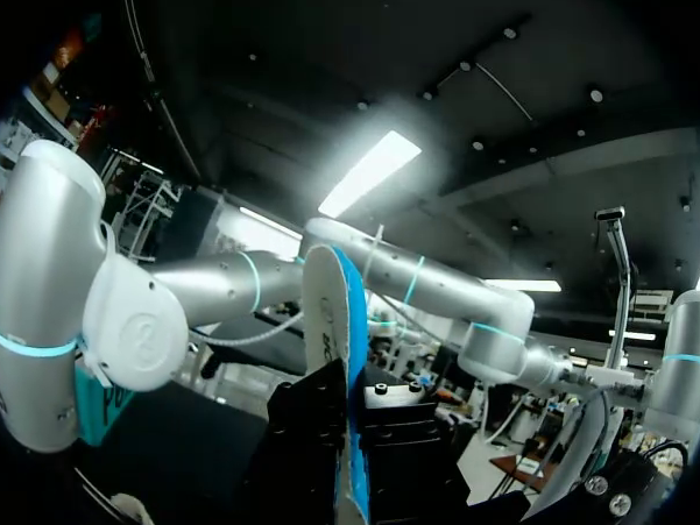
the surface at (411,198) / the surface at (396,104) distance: 5 ft.
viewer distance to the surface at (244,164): 12 ft.
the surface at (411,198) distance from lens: 10 ft.
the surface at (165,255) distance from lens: 5 ft.
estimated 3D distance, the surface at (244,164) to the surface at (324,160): 5 ft.
